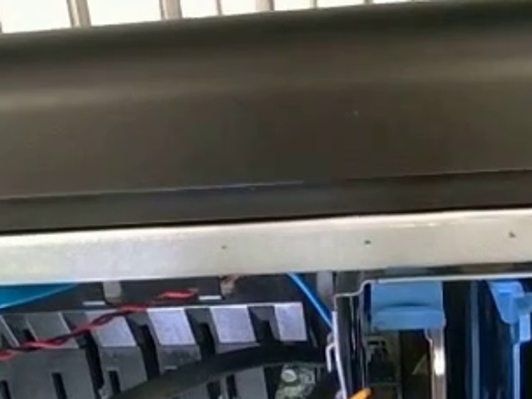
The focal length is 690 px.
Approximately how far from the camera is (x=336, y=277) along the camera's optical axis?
6.22 inches

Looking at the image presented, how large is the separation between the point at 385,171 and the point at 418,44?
2.4 cm

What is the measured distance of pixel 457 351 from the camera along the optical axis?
198mm

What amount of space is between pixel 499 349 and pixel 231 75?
0.115m

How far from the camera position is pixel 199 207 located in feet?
0.451

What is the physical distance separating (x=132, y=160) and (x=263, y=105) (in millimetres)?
28

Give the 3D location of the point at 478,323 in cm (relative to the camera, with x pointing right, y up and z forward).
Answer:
(6.1, -3.5, 19.2)

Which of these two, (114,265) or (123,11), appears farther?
(123,11)

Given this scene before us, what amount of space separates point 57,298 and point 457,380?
0.129 m

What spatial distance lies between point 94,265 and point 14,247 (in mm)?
17

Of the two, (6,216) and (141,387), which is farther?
(141,387)

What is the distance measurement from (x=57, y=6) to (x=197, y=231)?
8.11 inches

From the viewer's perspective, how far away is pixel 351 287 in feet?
0.506

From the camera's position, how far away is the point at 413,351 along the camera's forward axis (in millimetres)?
160

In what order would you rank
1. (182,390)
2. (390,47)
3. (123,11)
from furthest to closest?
(123,11) → (182,390) → (390,47)

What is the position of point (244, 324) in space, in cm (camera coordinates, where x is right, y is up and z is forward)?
(-0.7, -4.1, 22.1)

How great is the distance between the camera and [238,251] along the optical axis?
0.455ft

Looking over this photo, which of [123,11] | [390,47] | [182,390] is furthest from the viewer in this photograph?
[123,11]

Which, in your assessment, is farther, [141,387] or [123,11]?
[123,11]

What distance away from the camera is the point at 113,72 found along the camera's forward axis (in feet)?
0.443

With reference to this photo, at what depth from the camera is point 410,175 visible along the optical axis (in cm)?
12.9

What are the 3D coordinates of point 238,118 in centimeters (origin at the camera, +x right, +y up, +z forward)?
(-0.5, 1.5, 13.1)

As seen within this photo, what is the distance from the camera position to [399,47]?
12.7 centimetres
